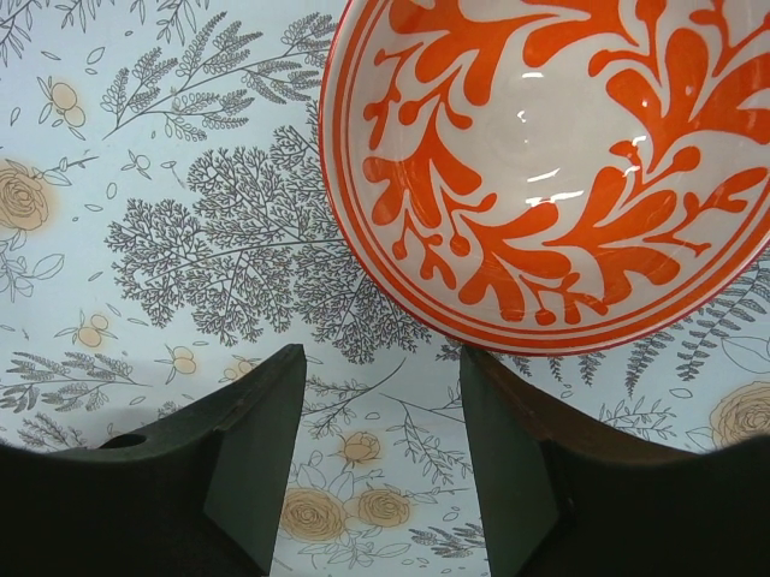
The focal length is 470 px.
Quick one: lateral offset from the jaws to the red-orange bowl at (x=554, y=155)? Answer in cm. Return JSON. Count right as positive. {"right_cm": 5.5}
